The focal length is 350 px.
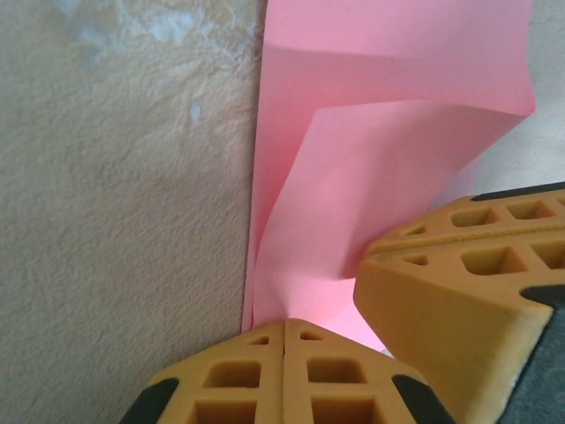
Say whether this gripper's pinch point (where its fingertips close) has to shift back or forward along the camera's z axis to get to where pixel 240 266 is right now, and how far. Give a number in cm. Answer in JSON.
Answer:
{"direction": "back", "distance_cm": 1.7}

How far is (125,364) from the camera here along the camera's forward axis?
0.225 feet

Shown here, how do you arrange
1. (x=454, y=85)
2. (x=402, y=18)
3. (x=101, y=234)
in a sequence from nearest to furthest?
(x=101, y=234) < (x=402, y=18) < (x=454, y=85)

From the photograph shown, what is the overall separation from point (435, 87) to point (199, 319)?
88 mm

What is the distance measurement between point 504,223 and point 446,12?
0.183 ft

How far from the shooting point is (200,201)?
0.216ft

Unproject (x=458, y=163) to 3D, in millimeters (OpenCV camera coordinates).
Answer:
(61, -16, 116)

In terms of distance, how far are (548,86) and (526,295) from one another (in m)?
0.13

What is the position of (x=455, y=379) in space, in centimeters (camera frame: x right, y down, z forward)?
(3.5, 3.3, 6.6)

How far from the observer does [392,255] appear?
3.24 inches

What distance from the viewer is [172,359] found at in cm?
7.5

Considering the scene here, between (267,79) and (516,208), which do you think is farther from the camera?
(516,208)

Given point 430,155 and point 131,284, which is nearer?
point 131,284

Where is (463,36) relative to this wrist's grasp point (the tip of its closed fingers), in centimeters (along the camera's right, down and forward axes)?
(5.2, -8.3, 0.3)

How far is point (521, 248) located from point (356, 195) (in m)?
0.04

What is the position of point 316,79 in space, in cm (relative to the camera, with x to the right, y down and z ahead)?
(0.8, -2.7, 7.1)

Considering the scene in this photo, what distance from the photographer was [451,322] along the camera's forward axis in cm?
6.5

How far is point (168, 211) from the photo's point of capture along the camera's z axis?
2.46 inches

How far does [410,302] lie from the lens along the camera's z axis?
2.89 inches

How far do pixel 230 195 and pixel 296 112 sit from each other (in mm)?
22

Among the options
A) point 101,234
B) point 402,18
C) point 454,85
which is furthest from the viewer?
point 454,85

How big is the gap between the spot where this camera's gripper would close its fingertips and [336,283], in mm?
21

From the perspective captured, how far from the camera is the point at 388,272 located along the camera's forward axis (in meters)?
0.08

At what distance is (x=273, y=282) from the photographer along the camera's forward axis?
8.3cm

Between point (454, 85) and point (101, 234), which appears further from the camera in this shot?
point (454, 85)

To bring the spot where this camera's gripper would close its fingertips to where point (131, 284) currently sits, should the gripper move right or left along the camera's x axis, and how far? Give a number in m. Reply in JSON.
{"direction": "left", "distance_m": 0.028}
